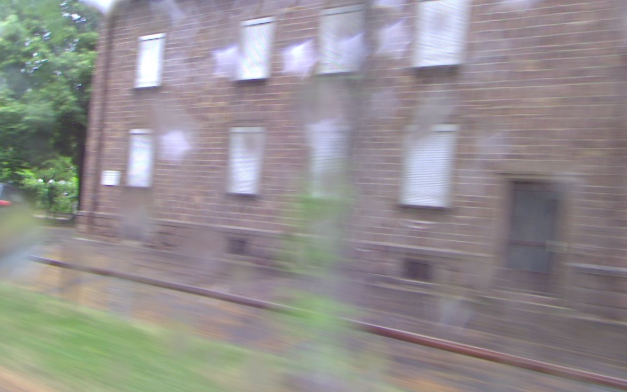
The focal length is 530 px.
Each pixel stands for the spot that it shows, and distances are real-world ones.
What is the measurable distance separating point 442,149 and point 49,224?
18872 mm

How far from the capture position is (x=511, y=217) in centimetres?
1223

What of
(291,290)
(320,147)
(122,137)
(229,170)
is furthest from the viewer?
(122,137)

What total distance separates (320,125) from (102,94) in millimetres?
9065

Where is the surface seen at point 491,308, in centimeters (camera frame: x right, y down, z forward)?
(372, 228, 1124)

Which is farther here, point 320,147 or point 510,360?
point 320,147

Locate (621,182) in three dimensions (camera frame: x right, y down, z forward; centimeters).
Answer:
(610, -23, 1102)

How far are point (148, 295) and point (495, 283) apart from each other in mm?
7726

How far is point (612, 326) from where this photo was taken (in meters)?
10.6

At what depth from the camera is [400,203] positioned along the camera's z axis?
13.2 metres

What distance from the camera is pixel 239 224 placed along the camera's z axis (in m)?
15.4

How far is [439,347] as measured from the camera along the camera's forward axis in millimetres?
6684

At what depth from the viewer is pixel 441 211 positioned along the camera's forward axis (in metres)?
12.7

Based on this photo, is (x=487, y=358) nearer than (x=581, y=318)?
Yes

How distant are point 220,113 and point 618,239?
1078cm

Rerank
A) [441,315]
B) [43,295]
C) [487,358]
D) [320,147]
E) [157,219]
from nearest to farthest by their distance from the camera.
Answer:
1. [487,358]
2. [43,295]
3. [441,315]
4. [320,147]
5. [157,219]

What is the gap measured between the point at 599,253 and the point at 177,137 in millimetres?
12018

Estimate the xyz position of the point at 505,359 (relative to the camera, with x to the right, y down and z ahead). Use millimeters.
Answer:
(2370, 1953, 6596)

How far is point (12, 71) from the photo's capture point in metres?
24.3

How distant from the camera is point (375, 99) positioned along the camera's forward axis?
3.98 metres

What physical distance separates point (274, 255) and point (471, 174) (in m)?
5.56

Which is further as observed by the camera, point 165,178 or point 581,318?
point 165,178

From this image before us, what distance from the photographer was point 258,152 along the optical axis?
50.4 feet
